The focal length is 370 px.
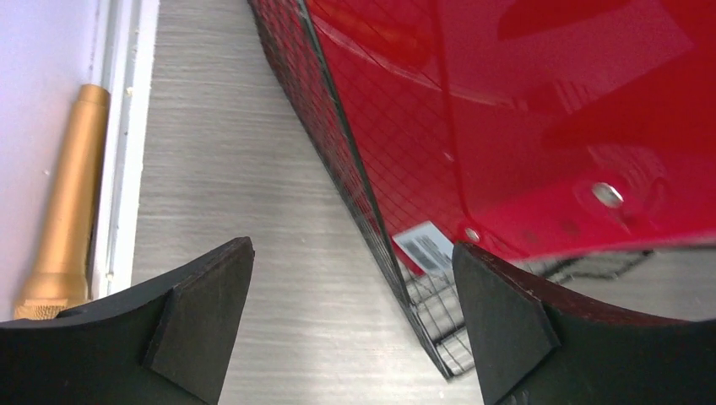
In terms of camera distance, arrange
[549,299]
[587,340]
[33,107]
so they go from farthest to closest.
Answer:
1. [33,107]
2. [549,299]
3. [587,340]

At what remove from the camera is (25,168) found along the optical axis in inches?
11.52

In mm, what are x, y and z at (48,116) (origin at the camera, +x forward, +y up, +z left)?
(311, 75, 267)

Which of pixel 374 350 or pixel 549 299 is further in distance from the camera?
pixel 374 350

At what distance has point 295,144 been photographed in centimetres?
32.8

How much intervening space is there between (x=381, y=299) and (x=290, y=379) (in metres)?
0.102

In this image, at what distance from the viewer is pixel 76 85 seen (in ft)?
1.115

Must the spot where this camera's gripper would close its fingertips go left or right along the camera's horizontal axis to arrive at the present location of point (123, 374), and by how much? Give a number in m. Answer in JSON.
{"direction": "left", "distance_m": 0.041}

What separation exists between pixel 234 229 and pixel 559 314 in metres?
0.285

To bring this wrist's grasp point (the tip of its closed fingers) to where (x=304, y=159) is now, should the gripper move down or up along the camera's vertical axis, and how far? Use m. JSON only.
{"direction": "up", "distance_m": 0.058}

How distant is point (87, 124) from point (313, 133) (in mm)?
215

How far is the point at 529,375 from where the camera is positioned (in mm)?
85

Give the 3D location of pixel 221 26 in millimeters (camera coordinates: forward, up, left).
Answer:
(334, 164, 126)

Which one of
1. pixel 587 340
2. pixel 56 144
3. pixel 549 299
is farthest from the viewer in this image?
pixel 56 144

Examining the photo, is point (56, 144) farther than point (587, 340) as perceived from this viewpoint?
Yes

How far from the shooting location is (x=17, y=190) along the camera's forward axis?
287mm

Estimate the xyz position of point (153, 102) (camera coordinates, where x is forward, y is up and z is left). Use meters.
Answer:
(0.323, 0.090, 0.183)

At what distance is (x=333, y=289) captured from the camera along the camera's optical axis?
31.7 cm

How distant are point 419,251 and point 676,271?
26.5 centimetres

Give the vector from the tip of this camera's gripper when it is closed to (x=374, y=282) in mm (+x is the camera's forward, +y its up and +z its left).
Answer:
(171, -51, -18)

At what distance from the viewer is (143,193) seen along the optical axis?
0.314 meters

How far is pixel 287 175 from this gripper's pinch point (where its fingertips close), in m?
0.190

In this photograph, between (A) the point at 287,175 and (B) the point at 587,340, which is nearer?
(B) the point at 587,340

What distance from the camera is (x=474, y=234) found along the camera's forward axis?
22.1cm

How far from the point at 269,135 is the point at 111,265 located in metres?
0.178

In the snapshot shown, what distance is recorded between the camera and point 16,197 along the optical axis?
28.6cm

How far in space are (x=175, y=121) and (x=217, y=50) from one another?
76 mm
